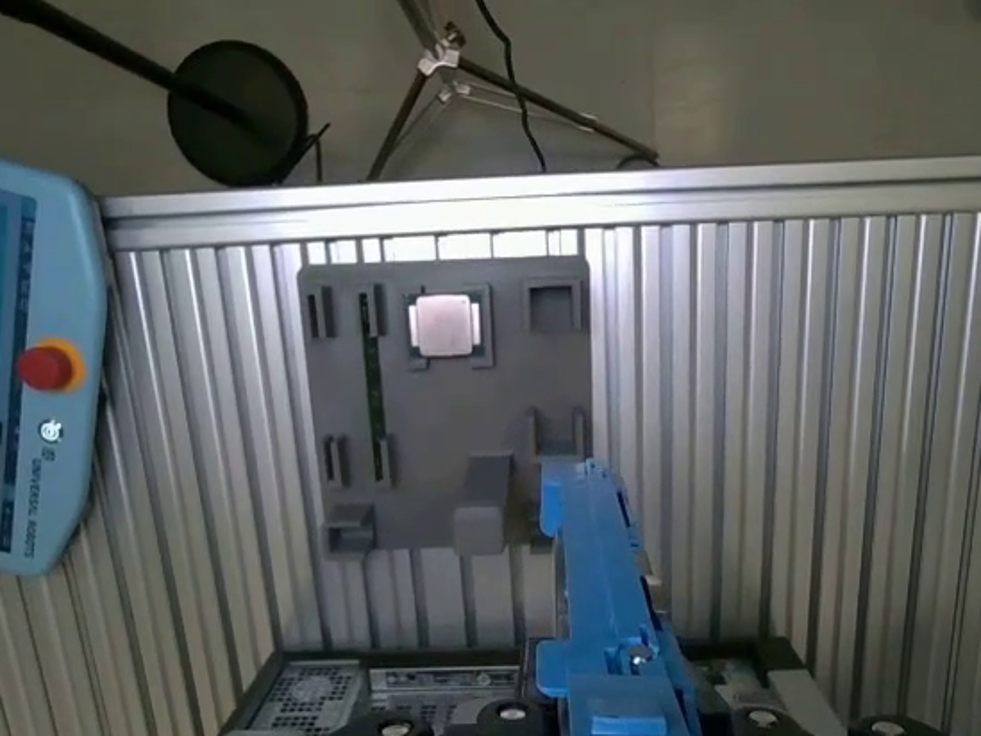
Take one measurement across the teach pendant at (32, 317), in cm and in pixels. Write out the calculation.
True span ~ 28.5 cm
Edge pixels: (32, 168), (32, 574)
Span in pixels = 574 - 168 = 406 px
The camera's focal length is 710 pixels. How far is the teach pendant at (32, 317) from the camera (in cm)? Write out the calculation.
Distance from the camera = focal length * true span / span in pixels = 710 * 28.5 / 406 = 49.8 cm
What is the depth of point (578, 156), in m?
1.178
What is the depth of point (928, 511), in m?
0.554
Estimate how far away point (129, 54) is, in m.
0.888
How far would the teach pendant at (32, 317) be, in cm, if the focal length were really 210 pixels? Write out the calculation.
Distance from the camera = focal length * true span / span in pixels = 210 * 28.5 / 406 = 14.7 cm
